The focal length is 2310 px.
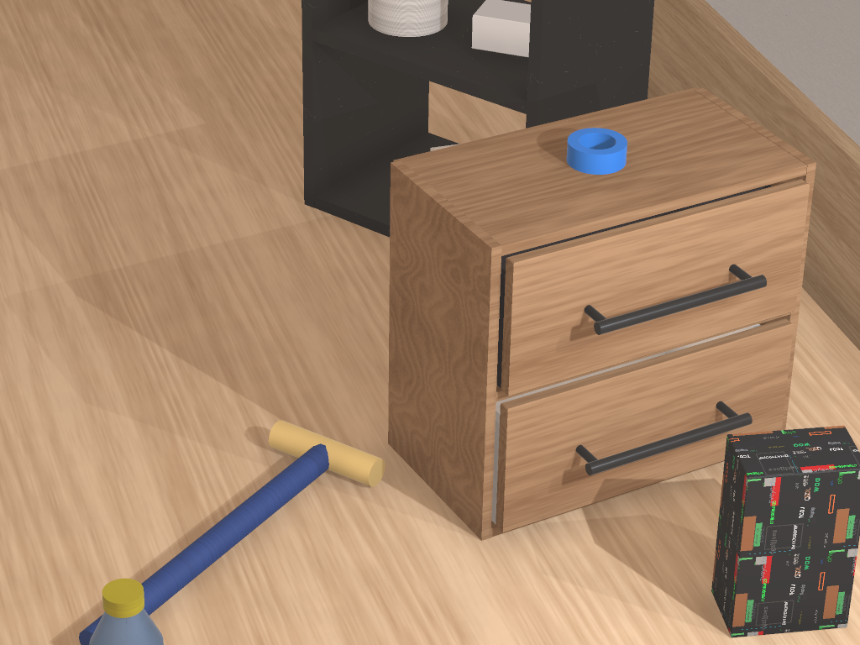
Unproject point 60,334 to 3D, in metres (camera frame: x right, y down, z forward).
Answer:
(-0.365, 0.012, 2.280)

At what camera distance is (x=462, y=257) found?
1.90m

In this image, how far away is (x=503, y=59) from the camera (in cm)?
234.8

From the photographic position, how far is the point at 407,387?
2057mm

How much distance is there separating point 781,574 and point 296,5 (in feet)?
4.45

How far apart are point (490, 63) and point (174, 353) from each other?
436mm

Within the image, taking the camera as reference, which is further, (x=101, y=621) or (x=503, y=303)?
(x=503, y=303)

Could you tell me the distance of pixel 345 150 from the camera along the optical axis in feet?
8.29

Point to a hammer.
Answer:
(259, 507)

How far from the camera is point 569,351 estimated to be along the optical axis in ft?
6.33

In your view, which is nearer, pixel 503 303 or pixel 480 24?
pixel 503 303

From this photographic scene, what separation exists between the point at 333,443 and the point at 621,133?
378 mm

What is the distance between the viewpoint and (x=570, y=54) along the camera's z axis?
2.27 m

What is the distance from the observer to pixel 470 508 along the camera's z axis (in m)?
2.00

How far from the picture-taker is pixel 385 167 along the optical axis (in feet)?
8.43

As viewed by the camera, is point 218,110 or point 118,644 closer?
point 118,644

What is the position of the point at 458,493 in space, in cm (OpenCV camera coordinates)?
(2.5, 14.9, 201.8)

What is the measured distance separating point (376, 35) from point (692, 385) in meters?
0.58
